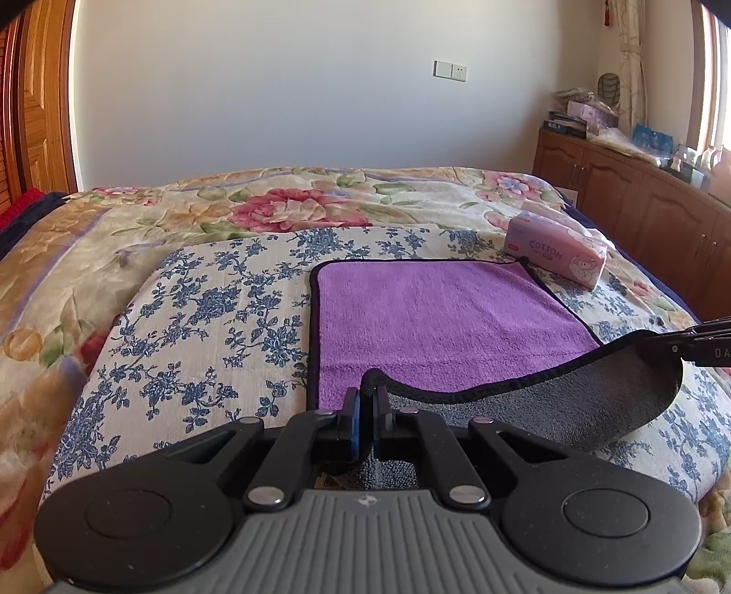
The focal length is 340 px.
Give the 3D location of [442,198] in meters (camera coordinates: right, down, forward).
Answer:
(0.172, -0.272, 0.744)

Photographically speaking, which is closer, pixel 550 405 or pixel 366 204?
pixel 550 405

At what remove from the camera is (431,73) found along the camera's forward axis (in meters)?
1.31

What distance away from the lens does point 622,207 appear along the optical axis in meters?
1.09

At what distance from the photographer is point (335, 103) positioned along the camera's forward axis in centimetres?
133.9

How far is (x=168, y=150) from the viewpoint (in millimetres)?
1285

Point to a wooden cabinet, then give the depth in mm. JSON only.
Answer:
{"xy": [640, 201], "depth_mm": 984}

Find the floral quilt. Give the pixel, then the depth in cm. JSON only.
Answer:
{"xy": [274, 201], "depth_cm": 66.3}

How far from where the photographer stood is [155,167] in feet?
4.31

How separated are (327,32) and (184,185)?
104.6cm

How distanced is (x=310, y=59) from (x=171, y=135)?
73.9cm

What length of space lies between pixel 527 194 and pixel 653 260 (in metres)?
0.68

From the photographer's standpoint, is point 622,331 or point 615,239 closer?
point 622,331

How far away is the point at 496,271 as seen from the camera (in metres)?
0.41

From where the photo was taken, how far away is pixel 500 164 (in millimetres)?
1640

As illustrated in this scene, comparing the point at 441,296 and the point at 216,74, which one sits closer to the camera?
the point at 441,296

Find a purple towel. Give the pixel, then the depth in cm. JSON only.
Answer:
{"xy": [439, 315], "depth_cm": 32.5}

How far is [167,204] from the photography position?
63.1 centimetres

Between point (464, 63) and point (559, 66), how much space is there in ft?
2.06

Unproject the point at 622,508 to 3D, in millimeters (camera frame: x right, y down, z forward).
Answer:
(51, 38, 45)
